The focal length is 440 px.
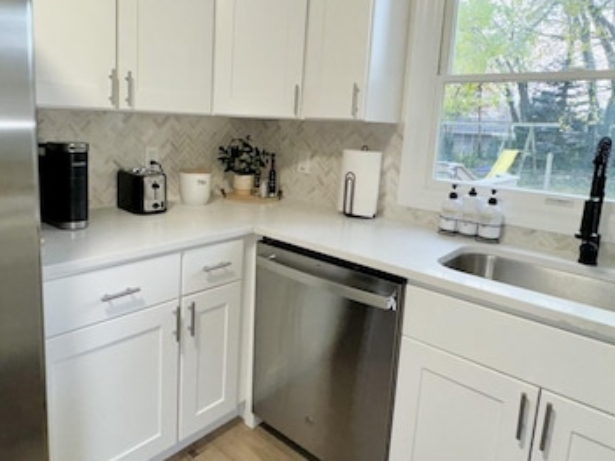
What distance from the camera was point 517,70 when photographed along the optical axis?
1.87 metres

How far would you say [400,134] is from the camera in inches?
83.4

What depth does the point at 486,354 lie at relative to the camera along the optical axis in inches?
54.7

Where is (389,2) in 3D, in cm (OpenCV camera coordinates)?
(34, -97, 183)

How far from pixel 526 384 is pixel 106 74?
5.39ft

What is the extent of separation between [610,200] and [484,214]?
0.40 metres

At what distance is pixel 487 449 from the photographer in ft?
4.72

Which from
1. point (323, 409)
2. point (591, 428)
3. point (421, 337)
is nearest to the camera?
point (591, 428)

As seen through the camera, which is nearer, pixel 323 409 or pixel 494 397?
pixel 494 397

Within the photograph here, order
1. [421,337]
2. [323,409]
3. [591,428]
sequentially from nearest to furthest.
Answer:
1. [591,428]
2. [421,337]
3. [323,409]

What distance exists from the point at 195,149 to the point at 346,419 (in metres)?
1.43

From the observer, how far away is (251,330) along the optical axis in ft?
6.31

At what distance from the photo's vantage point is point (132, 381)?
4.97 feet

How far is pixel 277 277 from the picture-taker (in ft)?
5.83

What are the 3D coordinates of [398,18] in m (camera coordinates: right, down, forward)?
(0.39, -0.94, 1.92)

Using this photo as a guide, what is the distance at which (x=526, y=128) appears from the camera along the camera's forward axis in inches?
74.2

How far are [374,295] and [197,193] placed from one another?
103cm

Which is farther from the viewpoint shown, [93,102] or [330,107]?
[330,107]

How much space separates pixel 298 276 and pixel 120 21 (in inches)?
45.5

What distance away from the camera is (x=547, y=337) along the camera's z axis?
1.29m

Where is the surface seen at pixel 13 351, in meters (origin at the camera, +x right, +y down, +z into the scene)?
(-0.66, 0.27, 0.94)

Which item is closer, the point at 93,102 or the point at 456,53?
the point at 93,102

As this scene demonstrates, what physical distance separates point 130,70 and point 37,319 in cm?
100
